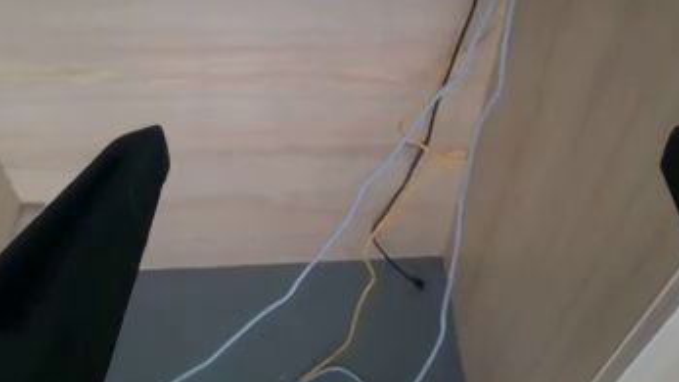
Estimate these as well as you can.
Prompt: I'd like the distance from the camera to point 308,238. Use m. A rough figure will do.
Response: approximately 1.19 metres

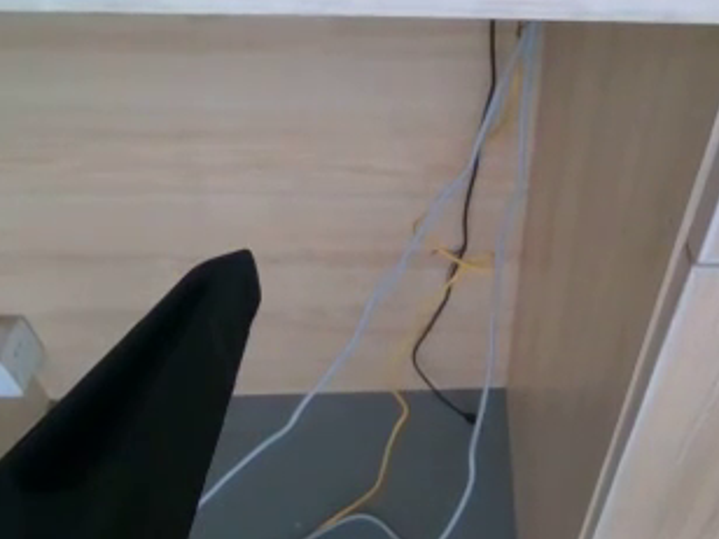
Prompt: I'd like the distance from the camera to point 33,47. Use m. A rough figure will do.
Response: approximately 0.87 metres

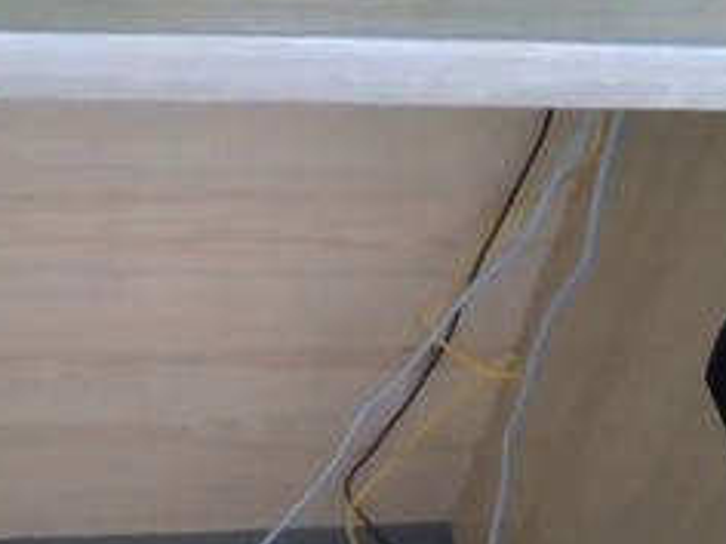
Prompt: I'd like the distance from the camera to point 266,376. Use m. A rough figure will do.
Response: approximately 1.03 metres

